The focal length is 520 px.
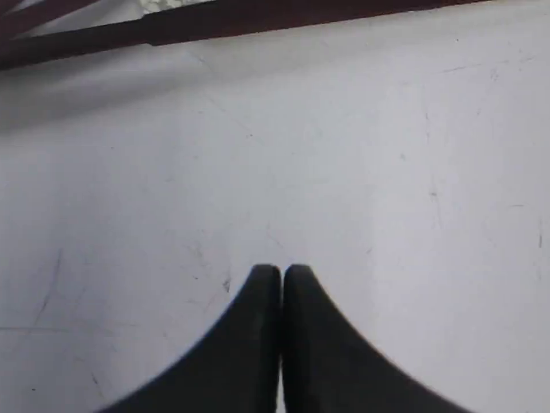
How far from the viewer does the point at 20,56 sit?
8.39 inches

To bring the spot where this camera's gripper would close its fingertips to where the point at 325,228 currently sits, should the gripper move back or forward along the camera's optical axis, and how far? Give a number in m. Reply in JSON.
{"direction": "forward", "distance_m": 0.116}

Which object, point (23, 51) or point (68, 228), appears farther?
point (68, 228)

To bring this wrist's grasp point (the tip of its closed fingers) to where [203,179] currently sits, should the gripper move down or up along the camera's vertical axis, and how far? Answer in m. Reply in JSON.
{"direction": "up", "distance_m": 0.035}

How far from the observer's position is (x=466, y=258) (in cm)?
23.8

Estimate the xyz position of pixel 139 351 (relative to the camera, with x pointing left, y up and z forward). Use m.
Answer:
(0.062, -0.066, 0.243)

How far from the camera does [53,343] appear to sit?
0.799 ft

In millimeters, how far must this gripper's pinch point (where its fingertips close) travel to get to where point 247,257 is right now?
119

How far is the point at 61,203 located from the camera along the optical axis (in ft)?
0.786

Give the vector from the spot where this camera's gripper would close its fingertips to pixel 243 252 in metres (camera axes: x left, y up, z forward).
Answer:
(0.016, 0.002, 0.118)

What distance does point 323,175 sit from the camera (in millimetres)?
237

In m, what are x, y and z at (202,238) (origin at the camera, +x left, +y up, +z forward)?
(0.033, -0.015, 0.240)

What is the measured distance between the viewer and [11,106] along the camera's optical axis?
0.779ft

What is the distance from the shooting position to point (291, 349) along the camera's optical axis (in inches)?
3.59

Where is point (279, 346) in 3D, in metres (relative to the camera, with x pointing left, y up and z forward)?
(-0.001, -0.027, 0.102)

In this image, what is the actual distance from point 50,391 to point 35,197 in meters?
0.089

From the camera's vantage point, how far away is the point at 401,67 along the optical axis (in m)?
0.234

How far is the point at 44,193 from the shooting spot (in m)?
0.239

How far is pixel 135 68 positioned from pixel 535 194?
0.191 meters

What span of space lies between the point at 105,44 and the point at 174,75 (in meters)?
0.033

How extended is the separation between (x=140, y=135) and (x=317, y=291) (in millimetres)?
160

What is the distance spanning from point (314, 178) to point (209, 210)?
0.051 m

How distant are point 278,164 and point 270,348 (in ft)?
0.520
